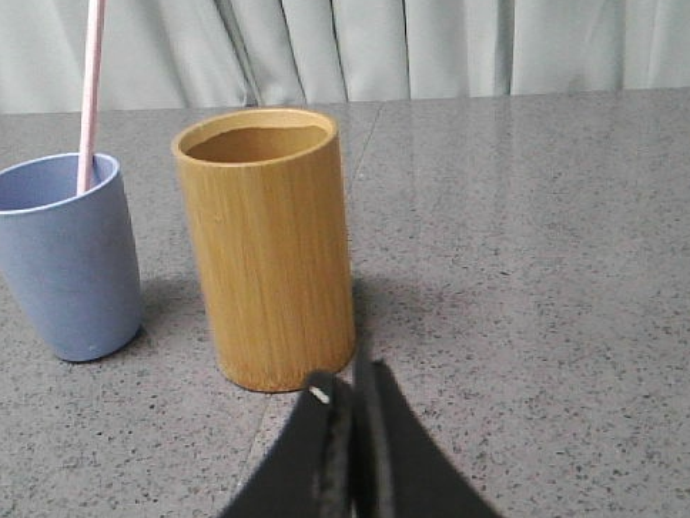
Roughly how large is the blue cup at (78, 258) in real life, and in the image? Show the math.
Actual size ≈ 12.1 cm
Opposite edges: (32, 161), (121, 346)
Apparent size = √((121 - 32)² + (346 - 161)²) = 205 px
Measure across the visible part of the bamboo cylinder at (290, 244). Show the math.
Actual size ≈ 7.7 cm
Opposite edges: (197, 265), (345, 233)
Apparent size = √((345 - 197)² + (265 - 233)²) = 151 px
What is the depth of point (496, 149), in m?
0.632
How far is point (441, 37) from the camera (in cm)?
74.6
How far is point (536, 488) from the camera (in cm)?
30.1
